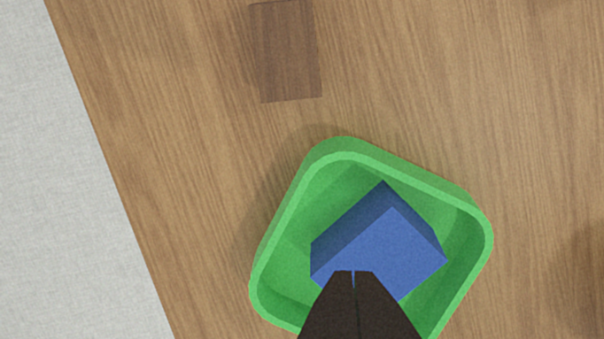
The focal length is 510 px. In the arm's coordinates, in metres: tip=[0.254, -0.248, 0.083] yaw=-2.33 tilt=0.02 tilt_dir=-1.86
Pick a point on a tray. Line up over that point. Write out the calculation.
Tray: at (334, 198)
Spot straight below the gripper: (336, 156)
Offset right in the picture ≈ 0.000 m
Offset up in the picture ≈ -0.035 m
Picture right, in the arm's axes = (cos(yaw), sin(yaw)) = (cos(-2.33), sin(-2.33)) = (-0.688, -0.725)
Picture up, in the arm's axes = (-sin(yaw), cos(yaw)) = (0.725, -0.688)
Move = offset right × picture right + offset up × picture up = 0.000 × (-0.688, -0.725) + (-0.035) × (0.725, -0.688) = (-0.025, 0.024) m
Target = tip + move = (0.254, -0.248) + (-0.025, 0.024) = (0.229, -0.224) m
Distance to move = √((-0.025)² + 0.024²) = 0.035 m
Lined up before moving (within 0.02 m)? 0.035 ≥ 0.02, so no
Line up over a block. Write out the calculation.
Block: at (379, 243)
Spot straight below the gripper: (336, 156)
Offset right in the picture ≈ 0.022 m
Offset up in the picture ≈ -0.044 m
Picture right, in the arm's axes = (cos(yaw), sin(yaw)) = (cos(-2.33), sin(-2.33)) = (-0.688, -0.725)
Picture up, in the arm's axes = (-sin(yaw), cos(yaw)) = (0.725, -0.688)
Move = offset right × picture right + offset up × picture up = 0.022 × (-0.688, -0.725) + (-0.044) × (0.725, -0.688) = (-0.047, 0.014) m
Target = tip + move = (0.254, -0.248) + (-0.047, 0.014) = (0.207, -0.234) m
Distance to move = √((-0.047)² + 0.014²) = 0.049 m
Lined up before moving (within 0.02 m)? 0.049 ≥ 0.02, so no
